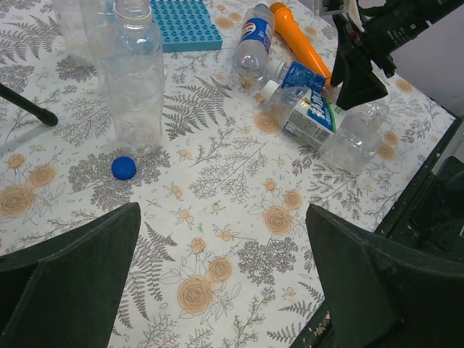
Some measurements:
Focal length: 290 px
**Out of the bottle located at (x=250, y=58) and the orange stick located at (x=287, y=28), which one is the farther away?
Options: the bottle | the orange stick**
the orange stick

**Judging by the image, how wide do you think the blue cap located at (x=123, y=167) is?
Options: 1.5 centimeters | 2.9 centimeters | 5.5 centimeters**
2.9 centimeters

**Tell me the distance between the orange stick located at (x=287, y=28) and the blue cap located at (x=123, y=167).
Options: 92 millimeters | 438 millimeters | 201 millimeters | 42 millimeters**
438 millimeters

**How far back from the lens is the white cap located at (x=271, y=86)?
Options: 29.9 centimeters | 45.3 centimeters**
45.3 centimeters

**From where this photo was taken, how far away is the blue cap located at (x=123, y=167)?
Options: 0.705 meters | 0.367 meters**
0.367 meters

